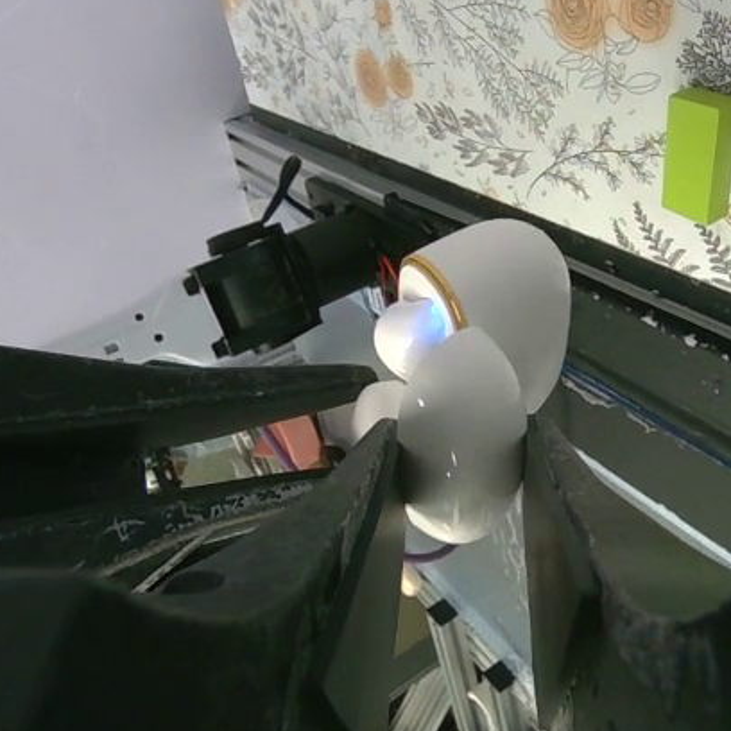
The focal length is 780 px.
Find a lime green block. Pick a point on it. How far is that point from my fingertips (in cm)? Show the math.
Where the fingertips would meet: at (463, 426), depth: about 14.9 cm
Lime green block: at (705, 111), depth: about 29.4 cm
Forward = object depth - fingertip depth = 29.4 - 14.9 = 14.5 cm
Right of the fingertips: about 9.1 cm
Down from the fingertips: about -10.2 cm
Total distance = sqrt(forward^2 + right^2 + down^2) = sqrt(14.5^2 + 9.1^2 + (-10.2)^2) = 19.9 cm
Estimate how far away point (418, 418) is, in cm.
12.4
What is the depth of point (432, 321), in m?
0.136
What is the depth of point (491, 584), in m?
0.742
